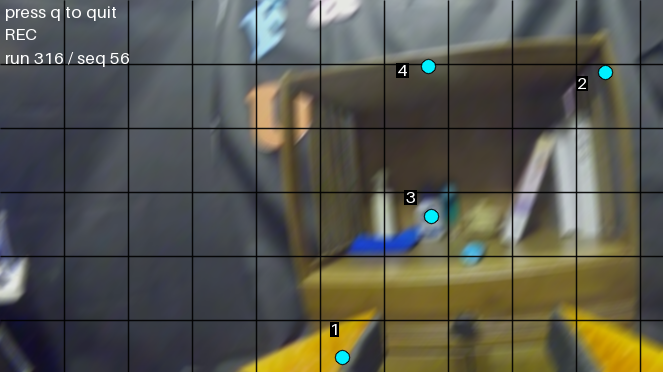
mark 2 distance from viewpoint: 38.3 cm
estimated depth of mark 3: 78.5 cm
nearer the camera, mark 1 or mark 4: Mark 1
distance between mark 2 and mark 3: 52.5 cm
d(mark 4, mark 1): 55.1 cm
